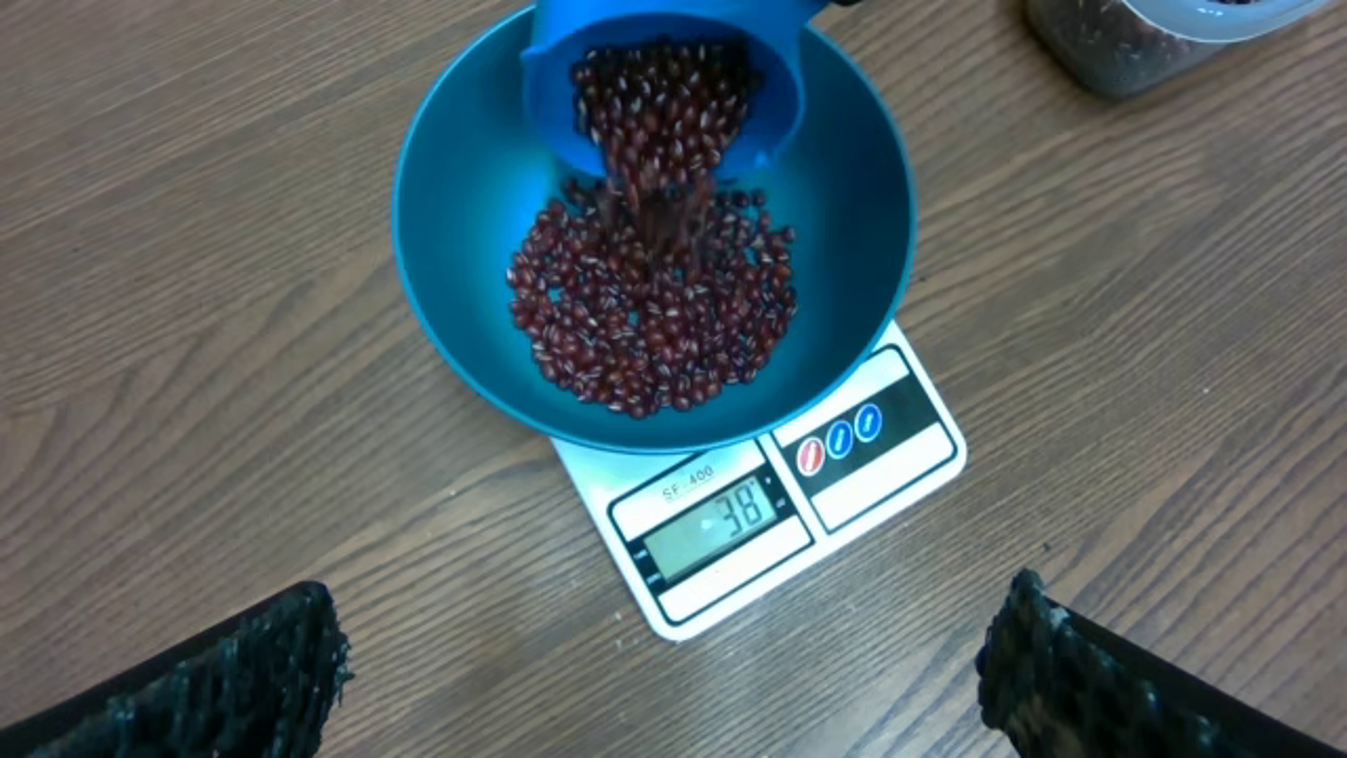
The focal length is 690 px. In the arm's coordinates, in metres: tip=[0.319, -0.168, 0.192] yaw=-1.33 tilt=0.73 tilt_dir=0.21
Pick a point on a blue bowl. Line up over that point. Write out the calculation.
Blue bowl: at (478, 171)
Going straight down, the gripper lands at: (658, 591)
Gap right in the picture ≈ -0.072 m
Gap up in the picture ≈ 0.152 m
Picture right, in the arm's axes = (cos(yaw), sin(yaw)) = (cos(-1.33), sin(-1.33)) = (0.238, -0.971)
Picture up, in the arm's axes = (-sin(yaw), cos(yaw)) = (0.971, 0.238)
Move = gap right * picture right + gap up * picture up = -0.072 * (0.238, -0.971) + 0.152 * (0.971, 0.238) = (0.130, 0.106) m
Goal = tip + move = (0.319, -0.168) + (0.130, 0.106) = (0.449, -0.062) m
Distance to move = sqrt(0.130^2 + 0.106^2) = 0.168 m
Already lined up (within 0.02 m)? 0.168 >= 0.02, so no
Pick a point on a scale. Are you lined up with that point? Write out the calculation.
Scale: at (718, 519)
Going straight down, the gripper lands at: (658, 591)
Gap right in the picture ≈ 0.023 m
Gap up in the picture ≈ 0.028 m
Picture right, in the arm's axes = (cos(yaw), sin(yaw)) = (cos(-1.33), sin(-1.33)) = (0.238, -0.971)
Picture up, in the arm's axes = (-sin(yaw), cos(yaw)) = (0.971, 0.238)
Move = gap right * picture right + gap up * picture up = 0.023 * (0.238, -0.971) + 0.028 * (0.971, 0.238) = (0.033, -0.016) m
Goal = tip + move = (0.319, -0.168) + (0.033, -0.016) = (0.352, -0.184) m
Distance to move = sqrt(0.033^2 + (-0.016)^2) = 0.037 m
Lined up (within 0.02 m)? 0.037 >= 0.02, so no
